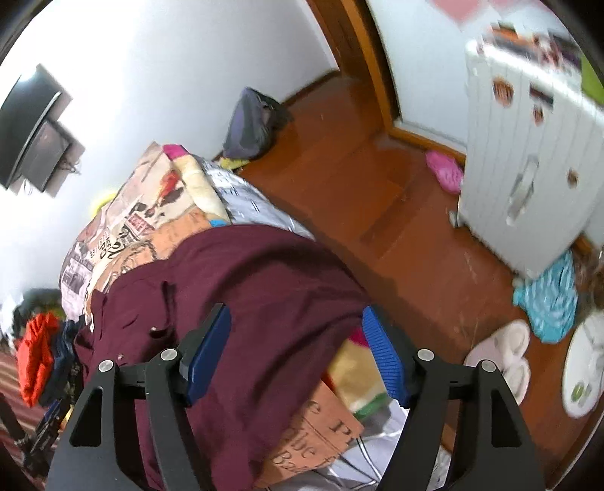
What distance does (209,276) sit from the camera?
23.7 centimetres

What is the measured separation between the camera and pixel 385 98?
0.78m

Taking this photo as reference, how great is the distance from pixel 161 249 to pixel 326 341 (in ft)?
0.98

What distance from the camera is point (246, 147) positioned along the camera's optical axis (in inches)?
51.14

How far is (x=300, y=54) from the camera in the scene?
53.88 inches

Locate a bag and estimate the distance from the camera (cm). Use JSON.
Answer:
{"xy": [253, 125], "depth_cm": 124.3}

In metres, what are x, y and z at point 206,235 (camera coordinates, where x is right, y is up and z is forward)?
(-0.120, 0.021, 0.302)

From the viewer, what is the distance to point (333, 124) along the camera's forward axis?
1.24 metres

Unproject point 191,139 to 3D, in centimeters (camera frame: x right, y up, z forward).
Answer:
(-70.5, 76.2, 136.0)

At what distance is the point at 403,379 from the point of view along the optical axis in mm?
63

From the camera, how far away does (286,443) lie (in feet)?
0.45

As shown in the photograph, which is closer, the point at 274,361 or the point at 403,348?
the point at 403,348

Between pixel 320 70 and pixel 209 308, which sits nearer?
pixel 209 308

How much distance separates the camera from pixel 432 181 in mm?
787

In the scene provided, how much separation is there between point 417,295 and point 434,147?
0.64m

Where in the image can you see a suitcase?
[528, 162]

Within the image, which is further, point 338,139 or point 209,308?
point 338,139

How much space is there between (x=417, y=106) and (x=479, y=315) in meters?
0.83

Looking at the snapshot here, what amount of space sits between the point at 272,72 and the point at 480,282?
1.81 meters
